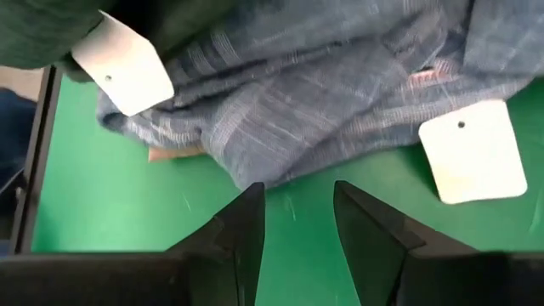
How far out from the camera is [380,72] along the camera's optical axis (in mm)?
115

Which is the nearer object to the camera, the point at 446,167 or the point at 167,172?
the point at 446,167

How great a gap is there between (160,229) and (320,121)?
0.128 metres

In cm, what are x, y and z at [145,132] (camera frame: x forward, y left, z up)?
(14.3, 6.5, 1.1)

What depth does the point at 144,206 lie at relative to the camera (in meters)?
0.183

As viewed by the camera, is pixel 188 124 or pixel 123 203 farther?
pixel 123 203

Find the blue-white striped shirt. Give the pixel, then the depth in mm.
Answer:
(323,93), 116 mm

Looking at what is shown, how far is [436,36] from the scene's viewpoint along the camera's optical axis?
0.113 metres

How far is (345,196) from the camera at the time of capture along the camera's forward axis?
91mm

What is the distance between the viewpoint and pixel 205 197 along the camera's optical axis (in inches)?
6.88

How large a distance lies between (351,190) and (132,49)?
9.0 cm

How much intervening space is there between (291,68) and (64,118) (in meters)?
0.195

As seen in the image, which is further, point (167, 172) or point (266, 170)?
point (167, 172)

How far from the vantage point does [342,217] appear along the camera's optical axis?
9.5 cm

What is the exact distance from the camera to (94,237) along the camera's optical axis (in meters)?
0.187

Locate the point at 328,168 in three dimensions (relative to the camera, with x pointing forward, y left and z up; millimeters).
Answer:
(159, -33, -9)

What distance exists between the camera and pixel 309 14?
103 mm

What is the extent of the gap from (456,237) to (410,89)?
0.080 meters
